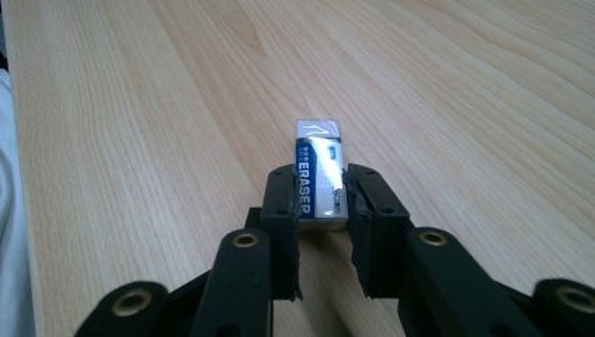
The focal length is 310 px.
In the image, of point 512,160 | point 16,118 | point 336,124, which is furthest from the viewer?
point 16,118

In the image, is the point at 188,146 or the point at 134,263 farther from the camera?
the point at 188,146

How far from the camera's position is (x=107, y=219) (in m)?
0.115

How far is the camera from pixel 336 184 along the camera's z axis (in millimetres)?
88

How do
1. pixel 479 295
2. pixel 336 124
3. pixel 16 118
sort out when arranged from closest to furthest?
1. pixel 479 295
2. pixel 336 124
3. pixel 16 118

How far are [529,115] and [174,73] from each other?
16.9cm

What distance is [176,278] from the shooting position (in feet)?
0.338

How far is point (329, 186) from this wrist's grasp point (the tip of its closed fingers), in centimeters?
2.5

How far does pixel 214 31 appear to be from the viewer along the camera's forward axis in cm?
17.4

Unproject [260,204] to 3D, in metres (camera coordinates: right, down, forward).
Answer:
(-0.014, 0.014, 0.116)

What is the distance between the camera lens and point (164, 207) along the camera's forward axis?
11.7cm

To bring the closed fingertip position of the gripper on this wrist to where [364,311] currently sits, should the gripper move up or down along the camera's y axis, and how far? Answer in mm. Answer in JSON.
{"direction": "down", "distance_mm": 39}

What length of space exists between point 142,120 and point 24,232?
62mm

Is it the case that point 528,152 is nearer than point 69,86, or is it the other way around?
point 528,152

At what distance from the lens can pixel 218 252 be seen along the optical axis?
0.062 meters

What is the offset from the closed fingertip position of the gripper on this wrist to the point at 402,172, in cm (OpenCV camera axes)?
(3.3, -0.5, 0.9)

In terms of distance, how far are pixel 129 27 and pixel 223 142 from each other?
0.358 feet

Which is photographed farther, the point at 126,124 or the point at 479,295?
the point at 126,124

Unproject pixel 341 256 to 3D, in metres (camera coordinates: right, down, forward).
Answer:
(0.015, 0.030, 0.105)

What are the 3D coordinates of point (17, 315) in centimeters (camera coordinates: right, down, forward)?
(-9.2, 4.9, 10.1)

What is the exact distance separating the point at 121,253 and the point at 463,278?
10.7 cm

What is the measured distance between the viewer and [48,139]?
0.448ft

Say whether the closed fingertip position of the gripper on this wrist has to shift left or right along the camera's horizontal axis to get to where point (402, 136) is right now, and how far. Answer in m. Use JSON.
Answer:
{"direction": "right", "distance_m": 0.036}

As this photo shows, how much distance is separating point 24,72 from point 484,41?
24.6 cm

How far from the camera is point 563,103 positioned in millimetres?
137

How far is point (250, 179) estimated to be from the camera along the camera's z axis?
12.2 cm

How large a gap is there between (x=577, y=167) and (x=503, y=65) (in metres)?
0.061
